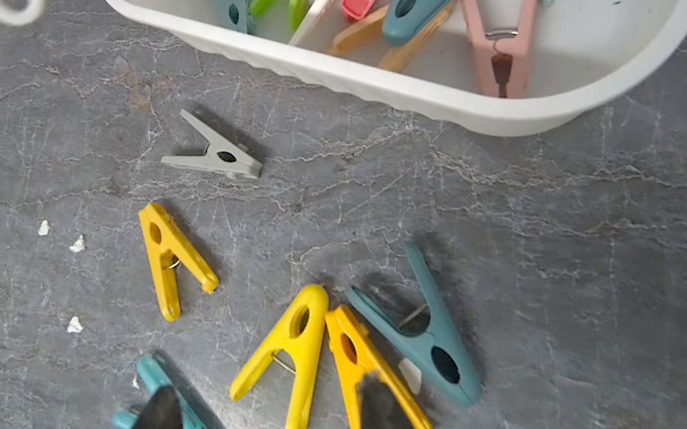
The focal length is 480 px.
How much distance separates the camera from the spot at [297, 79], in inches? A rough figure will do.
10 inches.
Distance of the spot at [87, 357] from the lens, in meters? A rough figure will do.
0.26 meters.
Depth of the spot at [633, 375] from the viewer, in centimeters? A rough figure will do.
20 centimeters.
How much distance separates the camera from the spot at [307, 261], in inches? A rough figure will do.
9 inches.
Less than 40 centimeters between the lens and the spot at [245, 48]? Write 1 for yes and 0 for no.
1
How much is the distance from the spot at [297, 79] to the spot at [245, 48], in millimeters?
66 millimeters.
